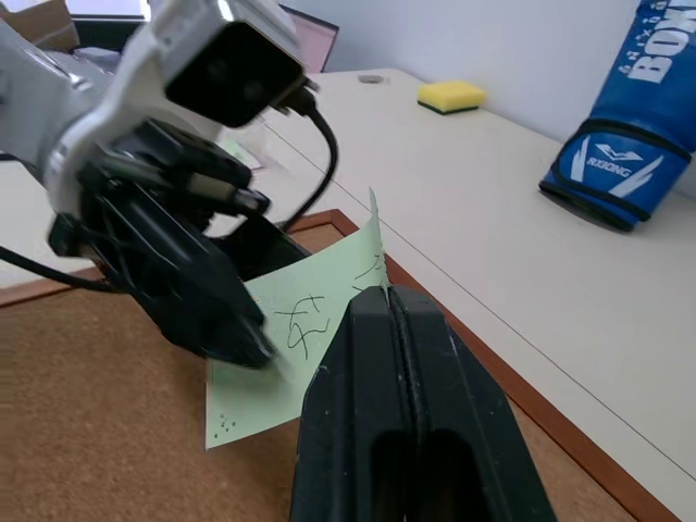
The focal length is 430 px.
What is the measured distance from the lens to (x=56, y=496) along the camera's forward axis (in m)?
0.182

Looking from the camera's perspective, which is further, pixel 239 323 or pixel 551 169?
pixel 551 169

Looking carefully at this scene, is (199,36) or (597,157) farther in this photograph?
(597,157)

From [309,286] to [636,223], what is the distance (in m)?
0.463

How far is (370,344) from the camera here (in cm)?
6.9

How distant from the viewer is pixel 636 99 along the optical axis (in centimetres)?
43.7

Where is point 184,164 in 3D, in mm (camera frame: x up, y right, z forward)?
(32, -52, 144)

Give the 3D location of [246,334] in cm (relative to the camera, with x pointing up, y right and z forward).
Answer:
(-2.0, -2.5, 11.7)

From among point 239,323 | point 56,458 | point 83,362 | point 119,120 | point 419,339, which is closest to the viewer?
point 419,339

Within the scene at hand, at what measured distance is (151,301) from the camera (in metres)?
0.126

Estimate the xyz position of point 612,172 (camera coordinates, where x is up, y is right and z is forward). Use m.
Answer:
(0.092, 0.284, 0.438)

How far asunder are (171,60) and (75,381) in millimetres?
179

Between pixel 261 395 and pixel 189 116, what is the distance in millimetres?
108

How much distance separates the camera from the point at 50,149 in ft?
0.546

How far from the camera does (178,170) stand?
5.68 inches

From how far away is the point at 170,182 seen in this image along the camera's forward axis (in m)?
0.144

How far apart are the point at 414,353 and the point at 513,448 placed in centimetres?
1.9

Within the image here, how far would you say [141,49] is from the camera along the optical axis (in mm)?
145

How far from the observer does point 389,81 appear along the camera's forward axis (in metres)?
0.811

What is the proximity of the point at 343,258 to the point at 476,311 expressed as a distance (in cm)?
22.0

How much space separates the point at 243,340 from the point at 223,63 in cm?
9.2

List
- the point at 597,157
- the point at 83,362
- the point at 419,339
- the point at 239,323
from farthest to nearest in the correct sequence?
1. the point at 597,157
2. the point at 83,362
3. the point at 239,323
4. the point at 419,339

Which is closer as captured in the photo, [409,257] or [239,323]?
[239,323]
